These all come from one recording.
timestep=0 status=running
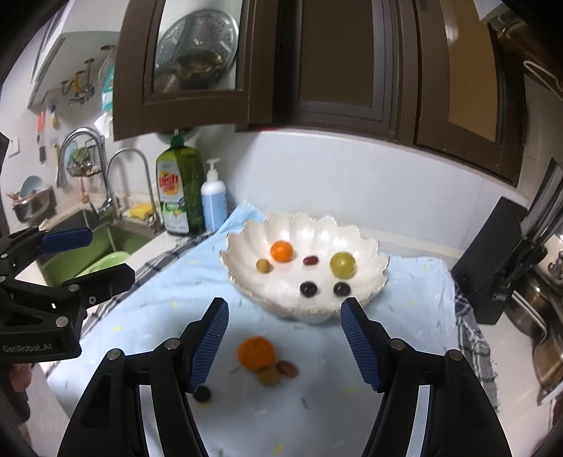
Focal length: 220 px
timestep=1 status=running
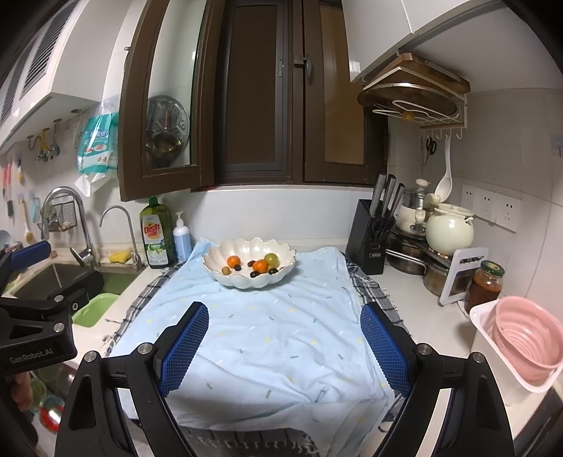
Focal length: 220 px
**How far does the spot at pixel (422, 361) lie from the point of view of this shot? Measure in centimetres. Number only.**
6.1

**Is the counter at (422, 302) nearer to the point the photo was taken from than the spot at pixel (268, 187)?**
Yes.

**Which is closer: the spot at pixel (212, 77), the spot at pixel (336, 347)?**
spot at pixel (336, 347)

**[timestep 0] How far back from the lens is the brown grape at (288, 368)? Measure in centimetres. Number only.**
22.8

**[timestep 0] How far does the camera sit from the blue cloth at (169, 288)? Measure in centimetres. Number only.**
34.2

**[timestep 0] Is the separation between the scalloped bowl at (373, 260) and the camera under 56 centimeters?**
Yes.

